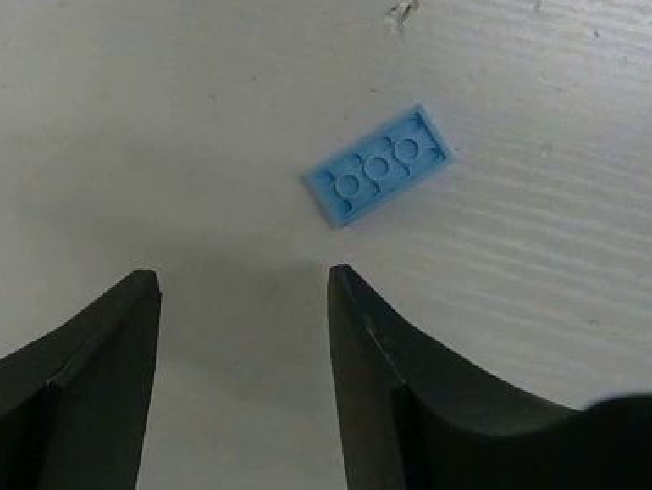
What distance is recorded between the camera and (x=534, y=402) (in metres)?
0.078

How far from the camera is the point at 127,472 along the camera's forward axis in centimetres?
11.8

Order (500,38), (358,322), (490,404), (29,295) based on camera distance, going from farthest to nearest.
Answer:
1. (29,295)
2. (500,38)
3. (358,322)
4. (490,404)

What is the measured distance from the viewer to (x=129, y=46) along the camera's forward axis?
16.4 cm

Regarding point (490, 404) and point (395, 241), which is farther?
point (395, 241)

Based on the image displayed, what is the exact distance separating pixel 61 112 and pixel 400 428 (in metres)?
0.133

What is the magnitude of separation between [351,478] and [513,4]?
4.23 inches

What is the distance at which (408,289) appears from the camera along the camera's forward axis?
167 mm

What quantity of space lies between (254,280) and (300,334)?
0.018 m

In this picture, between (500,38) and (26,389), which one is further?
(500,38)

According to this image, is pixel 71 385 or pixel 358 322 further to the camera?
pixel 358 322

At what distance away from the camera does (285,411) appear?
0.580 ft

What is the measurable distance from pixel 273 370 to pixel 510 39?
99 millimetres

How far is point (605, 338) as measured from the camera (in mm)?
164

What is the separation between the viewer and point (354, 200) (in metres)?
0.162

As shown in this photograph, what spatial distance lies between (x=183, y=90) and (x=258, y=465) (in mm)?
100

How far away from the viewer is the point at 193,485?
0.604ft

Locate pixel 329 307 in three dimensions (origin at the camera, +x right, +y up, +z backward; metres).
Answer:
(0.001, -0.015, -0.162)

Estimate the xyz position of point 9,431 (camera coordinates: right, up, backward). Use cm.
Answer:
(-3.1, -1.9, -6.5)

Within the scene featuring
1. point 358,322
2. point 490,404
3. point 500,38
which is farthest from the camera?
point 500,38

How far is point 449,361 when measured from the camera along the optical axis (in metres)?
0.094

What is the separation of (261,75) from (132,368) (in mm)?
78

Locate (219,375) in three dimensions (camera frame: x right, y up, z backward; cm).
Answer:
(-2.8, -3.4, -17.7)
